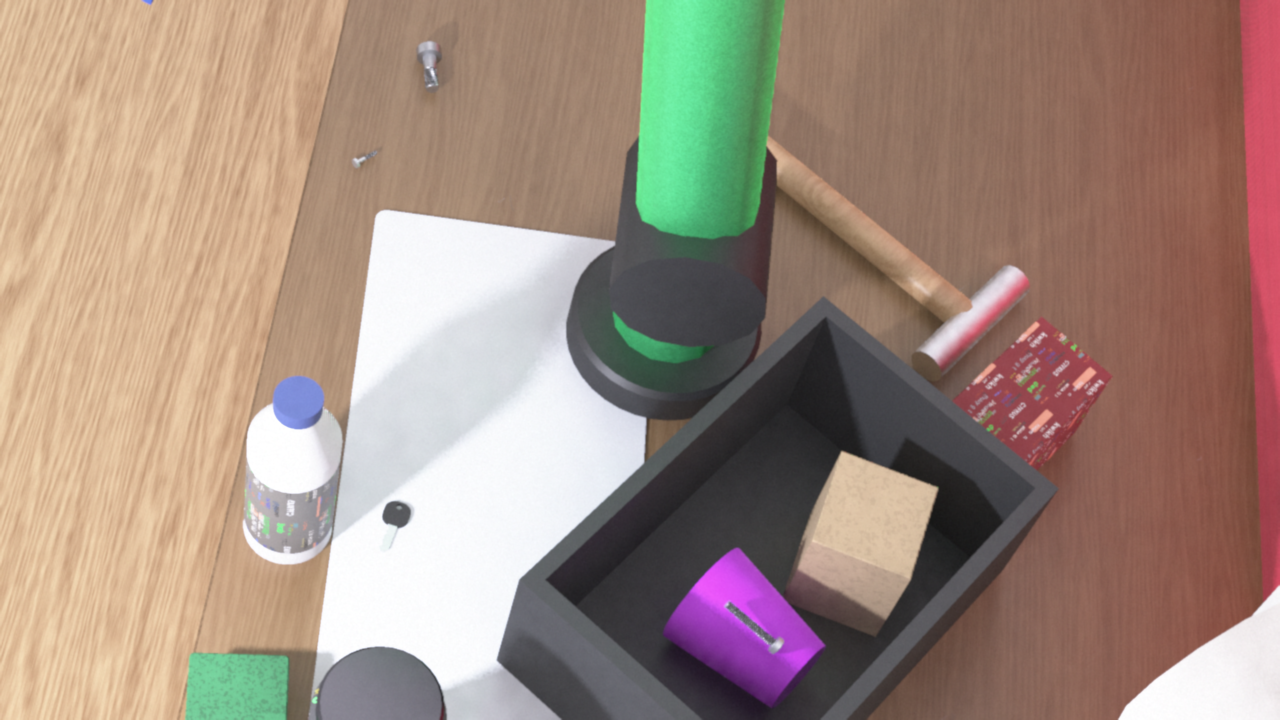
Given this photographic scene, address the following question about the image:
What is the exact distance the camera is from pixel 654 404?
1.574 m

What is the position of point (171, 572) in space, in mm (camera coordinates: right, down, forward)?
(-480, 218, 2348)

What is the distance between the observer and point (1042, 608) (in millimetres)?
1572

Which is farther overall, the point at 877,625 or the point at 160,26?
the point at 160,26

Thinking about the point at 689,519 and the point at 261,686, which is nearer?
the point at 261,686

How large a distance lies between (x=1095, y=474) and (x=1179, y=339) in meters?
0.145

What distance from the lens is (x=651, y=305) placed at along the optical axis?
58.78 inches

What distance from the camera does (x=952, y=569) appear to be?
1.570m

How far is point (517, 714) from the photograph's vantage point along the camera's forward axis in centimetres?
146.4

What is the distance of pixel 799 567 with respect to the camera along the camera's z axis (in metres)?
1.492

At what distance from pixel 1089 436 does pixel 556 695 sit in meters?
0.456

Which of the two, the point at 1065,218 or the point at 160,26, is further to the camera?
the point at 160,26

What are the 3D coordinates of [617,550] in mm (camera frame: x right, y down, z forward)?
(-15, 124, 1493)

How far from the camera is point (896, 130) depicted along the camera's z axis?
1770 mm

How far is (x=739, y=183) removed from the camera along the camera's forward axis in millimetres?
1415

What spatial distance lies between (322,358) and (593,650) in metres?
0.333

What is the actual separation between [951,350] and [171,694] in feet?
3.278

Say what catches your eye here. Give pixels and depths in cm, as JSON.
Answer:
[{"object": "box", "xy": [860, 544], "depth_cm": 146.4}, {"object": "cup", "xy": [737, 641], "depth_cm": 144.6}]
